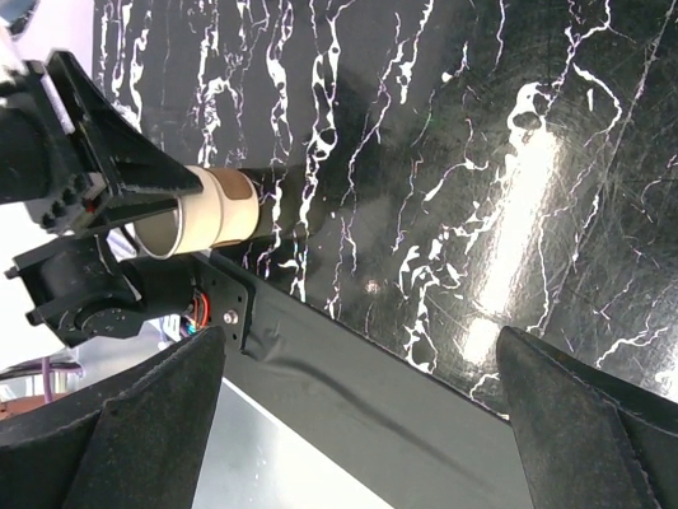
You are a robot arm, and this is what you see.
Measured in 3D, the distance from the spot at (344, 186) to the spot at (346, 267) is 6 cm.
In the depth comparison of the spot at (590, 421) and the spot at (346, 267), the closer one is the spot at (590, 421).
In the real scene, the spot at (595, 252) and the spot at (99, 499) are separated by 27 cm, point to point.
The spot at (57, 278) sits 41 cm from the camera.
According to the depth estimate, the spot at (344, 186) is 38 cm from the camera.
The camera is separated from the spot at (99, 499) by 8 cm.
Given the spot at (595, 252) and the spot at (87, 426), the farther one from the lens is the spot at (595, 252).
